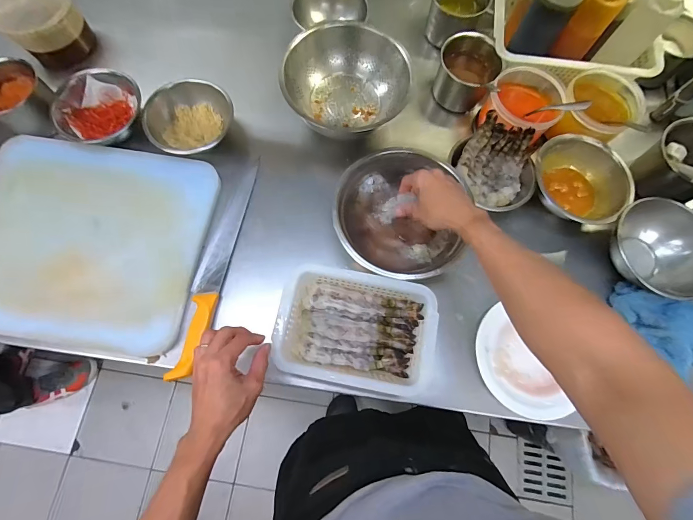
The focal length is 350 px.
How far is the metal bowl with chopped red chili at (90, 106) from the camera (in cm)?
62.2
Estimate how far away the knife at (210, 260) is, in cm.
58.3
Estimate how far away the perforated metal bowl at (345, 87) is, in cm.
62.6
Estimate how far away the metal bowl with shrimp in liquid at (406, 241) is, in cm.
59.4
